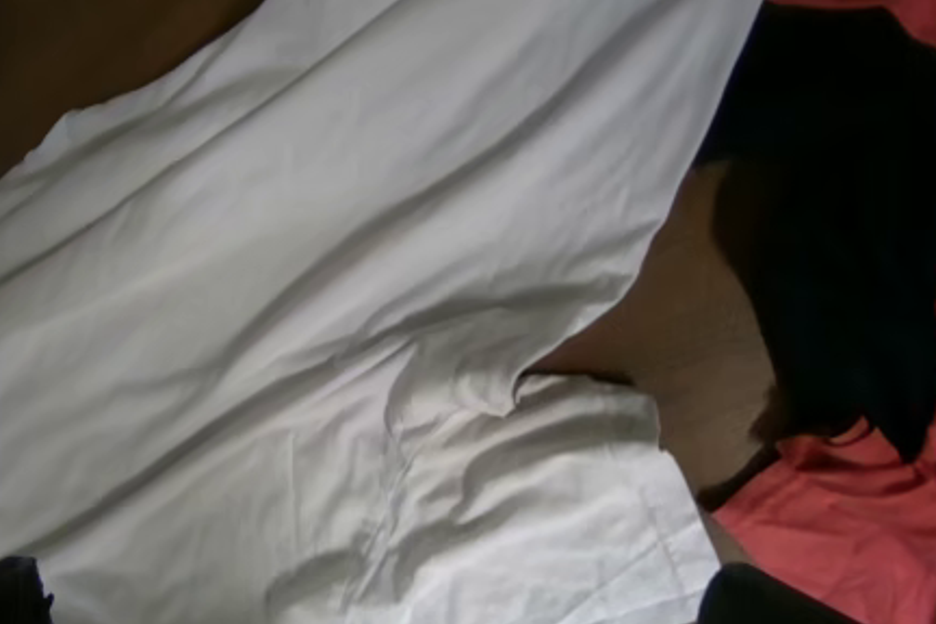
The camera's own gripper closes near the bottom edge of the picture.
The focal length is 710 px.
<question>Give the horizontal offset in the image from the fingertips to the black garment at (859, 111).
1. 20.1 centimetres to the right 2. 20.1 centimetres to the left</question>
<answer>1</answer>
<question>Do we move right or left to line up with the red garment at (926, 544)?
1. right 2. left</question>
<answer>1</answer>
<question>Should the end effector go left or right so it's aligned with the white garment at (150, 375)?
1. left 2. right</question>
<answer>1</answer>
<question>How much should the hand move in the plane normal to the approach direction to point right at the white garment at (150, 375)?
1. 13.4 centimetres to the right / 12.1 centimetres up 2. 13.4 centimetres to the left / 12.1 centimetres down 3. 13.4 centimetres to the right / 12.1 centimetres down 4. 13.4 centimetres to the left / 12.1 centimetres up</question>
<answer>2</answer>
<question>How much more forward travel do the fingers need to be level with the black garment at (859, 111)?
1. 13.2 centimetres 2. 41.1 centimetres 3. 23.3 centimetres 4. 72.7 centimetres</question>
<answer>3</answer>
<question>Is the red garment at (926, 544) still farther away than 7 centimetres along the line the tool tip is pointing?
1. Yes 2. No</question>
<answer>1</answer>
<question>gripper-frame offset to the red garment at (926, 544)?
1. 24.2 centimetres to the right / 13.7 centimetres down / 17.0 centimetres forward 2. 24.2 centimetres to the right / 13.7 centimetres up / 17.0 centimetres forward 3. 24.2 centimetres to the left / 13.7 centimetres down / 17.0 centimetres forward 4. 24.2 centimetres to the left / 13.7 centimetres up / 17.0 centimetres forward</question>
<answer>1</answer>
